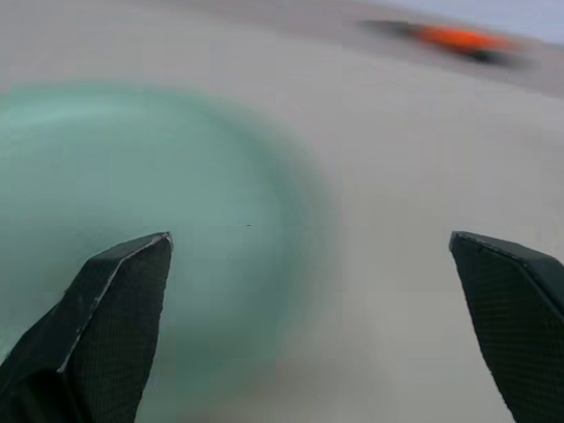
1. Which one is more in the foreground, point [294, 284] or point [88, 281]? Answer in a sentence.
The nearer one is point [88, 281].
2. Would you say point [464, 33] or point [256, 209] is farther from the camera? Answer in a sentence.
Point [464, 33] is the farther one.
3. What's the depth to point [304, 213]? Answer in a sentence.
The camera is 20.9 cm from point [304, 213].
